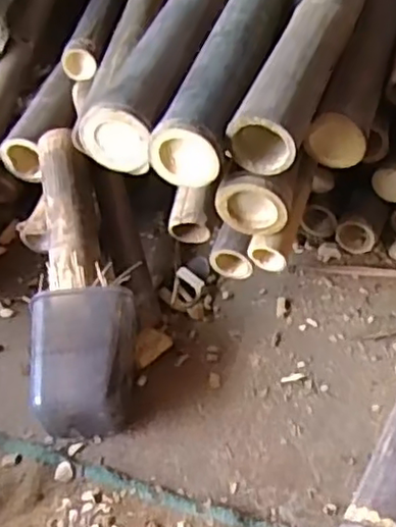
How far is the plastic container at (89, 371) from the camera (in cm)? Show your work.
Opposite edges: (85, 287), (84, 438)
Actual size ≈ 16.1 cm
Size in the image = √((85 − 84)² + (438 − 287)²) = 151 px
Focal length ≈ 650 px
Distance from the camera = focal length × actual size ÷ size in the image = 650 × 16.1 ÷ 151 = 69.3 cm
